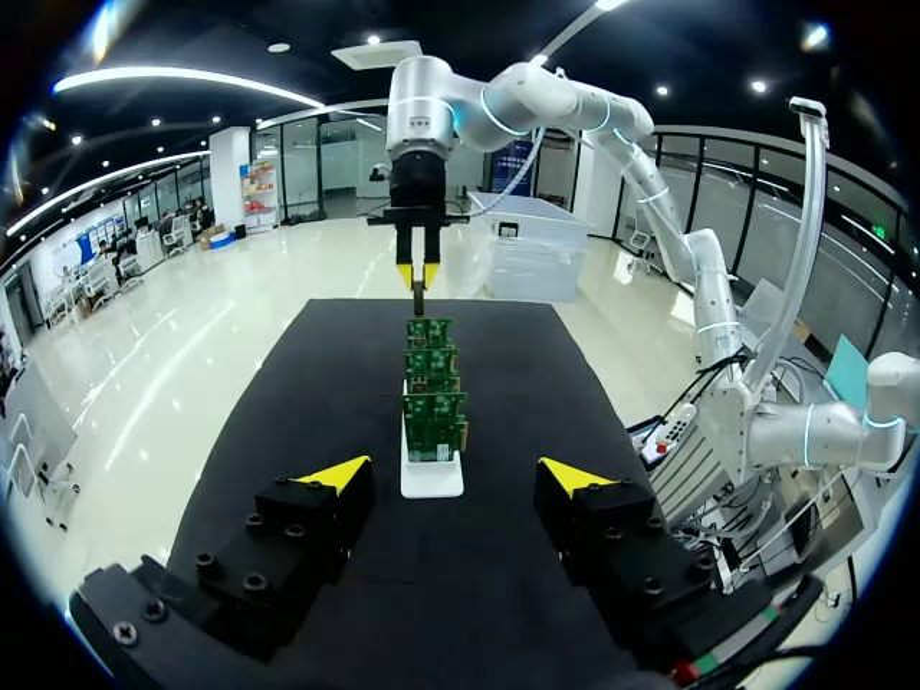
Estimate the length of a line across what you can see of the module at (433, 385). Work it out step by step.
Real size: about 18.9 cm
Endpoints: (430, 320), (437, 461)
Size in the image = sqrt((437 - 430)^2 + (461 - 320)^2) = 141 px
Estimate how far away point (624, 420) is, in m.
1.452
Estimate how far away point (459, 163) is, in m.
4.553
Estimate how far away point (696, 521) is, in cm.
61.5
